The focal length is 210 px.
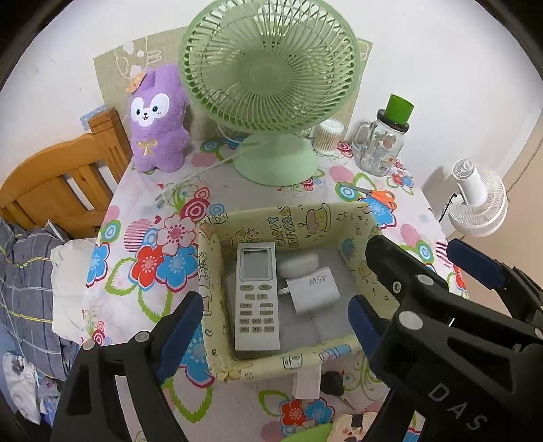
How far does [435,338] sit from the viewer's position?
1.50 inches

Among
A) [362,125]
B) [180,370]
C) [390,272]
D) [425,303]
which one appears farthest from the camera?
[362,125]

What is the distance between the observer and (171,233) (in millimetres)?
303

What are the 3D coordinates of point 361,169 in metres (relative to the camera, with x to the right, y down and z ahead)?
(0.198, -0.153, 0.425)

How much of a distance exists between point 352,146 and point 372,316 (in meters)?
0.480

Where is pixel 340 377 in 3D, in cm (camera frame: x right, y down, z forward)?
(8.3, 17.5, 20.8)

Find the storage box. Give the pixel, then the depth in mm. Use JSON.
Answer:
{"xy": [210, 306], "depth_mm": 167}

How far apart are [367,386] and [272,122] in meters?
0.367

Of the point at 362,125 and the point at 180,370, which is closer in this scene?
the point at 180,370

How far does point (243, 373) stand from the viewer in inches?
5.18

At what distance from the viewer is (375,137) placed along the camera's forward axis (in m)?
0.350

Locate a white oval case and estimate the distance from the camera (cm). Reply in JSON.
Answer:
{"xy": [298, 265], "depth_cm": 24.4}

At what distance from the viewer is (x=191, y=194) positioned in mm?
350

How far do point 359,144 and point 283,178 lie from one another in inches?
9.07

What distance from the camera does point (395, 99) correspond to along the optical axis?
27.4 cm

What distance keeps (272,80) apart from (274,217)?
15.2cm

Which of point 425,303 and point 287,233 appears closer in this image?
point 425,303

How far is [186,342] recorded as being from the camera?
8.8 cm

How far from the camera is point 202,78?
0.181m
